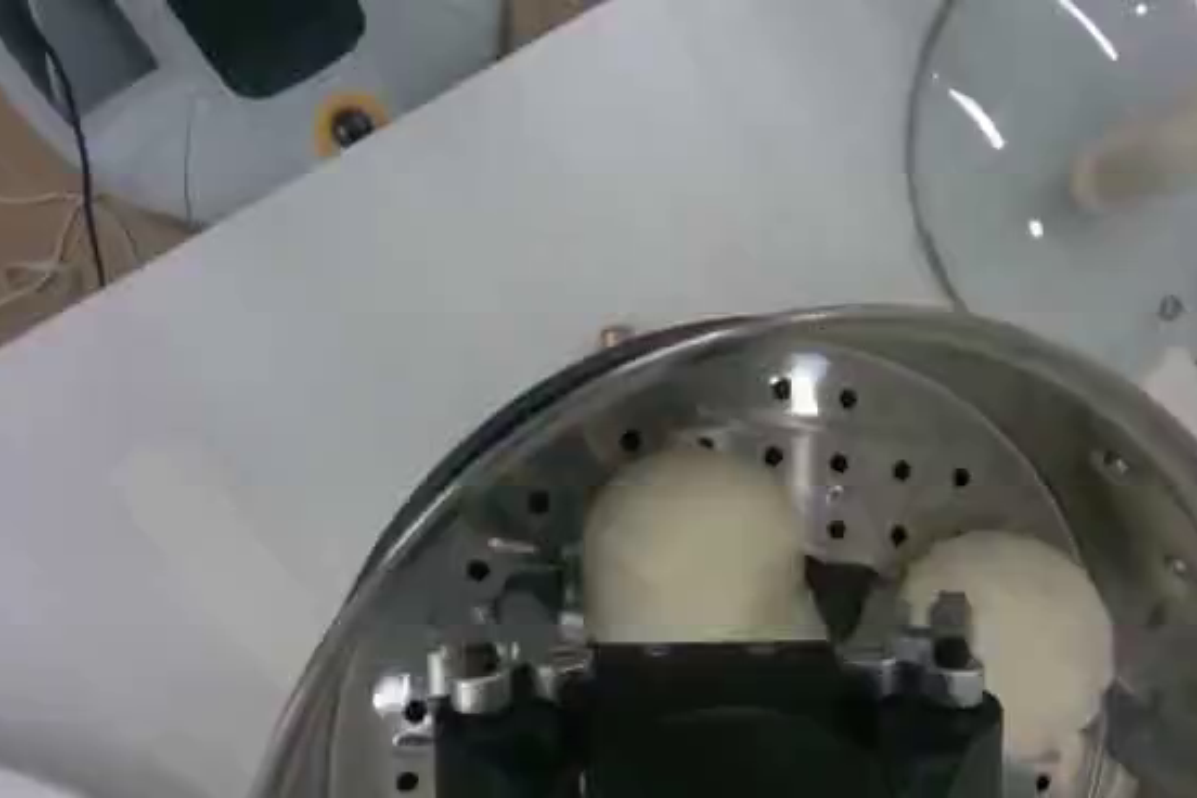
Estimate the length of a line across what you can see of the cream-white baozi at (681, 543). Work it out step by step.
True size ~ 6.2 cm
Endpoints: (585, 546), (800, 540)
Size in pixels = sqrt((800 - 585)**2 + (546 - 540)**2) = 215 px
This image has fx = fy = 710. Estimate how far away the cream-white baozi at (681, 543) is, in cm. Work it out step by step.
Distance = focal length * true size / size in pixels = 710 * 6.2 / 215 = 20.5 cm
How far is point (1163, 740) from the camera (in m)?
0.24
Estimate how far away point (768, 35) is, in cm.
38.4
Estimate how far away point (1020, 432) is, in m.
0.25
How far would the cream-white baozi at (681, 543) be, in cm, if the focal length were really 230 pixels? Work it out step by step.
Distance = focal length * true size / size in pixels = 230 * 6.2 / 215 = 6.6 cm
